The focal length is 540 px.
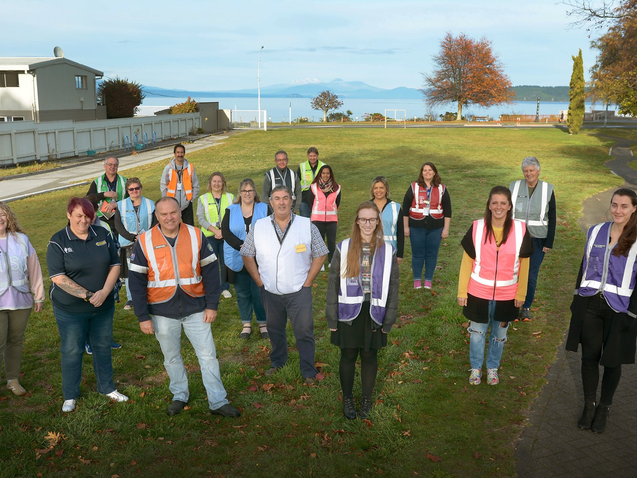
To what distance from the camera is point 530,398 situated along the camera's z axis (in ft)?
19.4

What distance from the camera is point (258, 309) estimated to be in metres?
7.64

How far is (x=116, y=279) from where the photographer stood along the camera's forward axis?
216 inches

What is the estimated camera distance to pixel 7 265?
5.56m

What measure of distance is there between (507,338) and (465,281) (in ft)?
7.05

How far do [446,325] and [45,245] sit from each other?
30.4 ft

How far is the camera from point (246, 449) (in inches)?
199

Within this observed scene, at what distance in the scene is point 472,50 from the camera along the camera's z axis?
75.8 meters

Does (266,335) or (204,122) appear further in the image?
(204,122)

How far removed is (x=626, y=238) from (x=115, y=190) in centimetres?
692

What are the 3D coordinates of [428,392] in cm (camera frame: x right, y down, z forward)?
(122, 170, 606)

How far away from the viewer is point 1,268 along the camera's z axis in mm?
5525

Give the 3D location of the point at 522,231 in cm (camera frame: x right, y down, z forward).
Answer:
(212, -8, 571)

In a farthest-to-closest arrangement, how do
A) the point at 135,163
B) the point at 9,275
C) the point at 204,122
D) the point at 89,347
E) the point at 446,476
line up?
the point at 204,122, the point at 135,163, the point at 89,347, the point at 9,275, the point at 446,476

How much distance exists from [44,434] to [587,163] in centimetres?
3070

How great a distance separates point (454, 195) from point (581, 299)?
46.5 feet

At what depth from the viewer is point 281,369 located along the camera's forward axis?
21.3 ft

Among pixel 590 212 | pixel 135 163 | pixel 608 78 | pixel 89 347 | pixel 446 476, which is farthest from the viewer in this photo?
pixel 608 78

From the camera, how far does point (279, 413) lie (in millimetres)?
5643

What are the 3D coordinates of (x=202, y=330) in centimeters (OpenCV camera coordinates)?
(-116, 91, 541)

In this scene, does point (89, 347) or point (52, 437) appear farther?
point (89, 347)

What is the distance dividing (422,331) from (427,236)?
1977mm

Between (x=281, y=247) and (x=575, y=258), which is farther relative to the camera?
(x=575, y=258)
